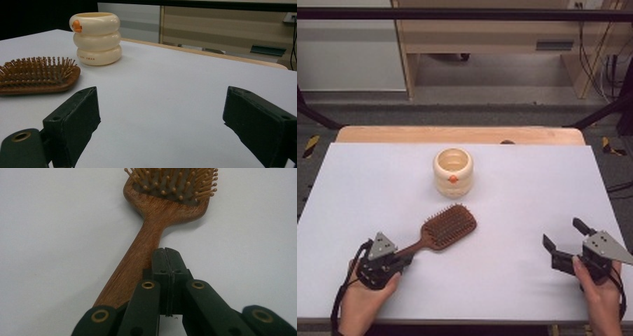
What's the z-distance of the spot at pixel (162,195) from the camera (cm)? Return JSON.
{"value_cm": 12.6}

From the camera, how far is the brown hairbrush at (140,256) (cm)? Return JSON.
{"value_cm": 9.6}

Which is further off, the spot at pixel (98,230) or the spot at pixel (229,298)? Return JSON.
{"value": "spot at pixel (98,230)"}

